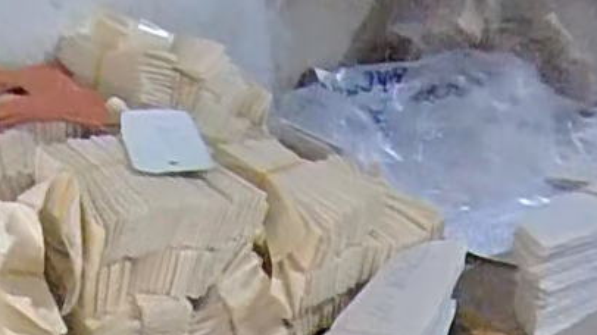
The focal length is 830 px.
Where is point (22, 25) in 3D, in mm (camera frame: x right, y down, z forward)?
(-223, -115, 666)

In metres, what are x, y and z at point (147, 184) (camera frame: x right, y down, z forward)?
(-0.089, 0.010, 0.487)

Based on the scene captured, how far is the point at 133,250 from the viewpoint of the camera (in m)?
0.475

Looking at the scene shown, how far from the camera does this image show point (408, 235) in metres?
0.573

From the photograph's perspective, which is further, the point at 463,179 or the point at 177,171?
the point at 463,179

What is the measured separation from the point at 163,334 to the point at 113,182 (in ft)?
0.317

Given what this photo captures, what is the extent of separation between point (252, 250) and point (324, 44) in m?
0.682

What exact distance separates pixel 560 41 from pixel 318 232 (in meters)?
0.429

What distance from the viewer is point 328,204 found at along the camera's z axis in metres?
0.532

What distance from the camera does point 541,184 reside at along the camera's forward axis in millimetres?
757

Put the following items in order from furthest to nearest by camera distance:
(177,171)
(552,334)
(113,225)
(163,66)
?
1. (163,66)
2. (552,334)
3. (177,171)
4. (113,225)

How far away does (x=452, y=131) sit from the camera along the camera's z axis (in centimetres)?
79.9

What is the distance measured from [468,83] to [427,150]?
0.282ft

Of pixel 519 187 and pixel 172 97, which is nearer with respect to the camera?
pixel 172 97

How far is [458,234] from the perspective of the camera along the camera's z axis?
72.6cm

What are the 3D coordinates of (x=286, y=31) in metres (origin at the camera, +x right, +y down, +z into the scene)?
(-0.013, -0.141, 0.865)

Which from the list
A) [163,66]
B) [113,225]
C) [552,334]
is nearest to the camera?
[113,225]

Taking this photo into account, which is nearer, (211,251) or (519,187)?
(211,251)

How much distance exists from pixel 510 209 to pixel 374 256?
8.69 inches

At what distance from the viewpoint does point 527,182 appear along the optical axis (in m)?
0.758

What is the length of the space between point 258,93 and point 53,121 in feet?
0.641

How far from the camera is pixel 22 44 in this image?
0.672 m

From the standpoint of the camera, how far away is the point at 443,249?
1.834 ft
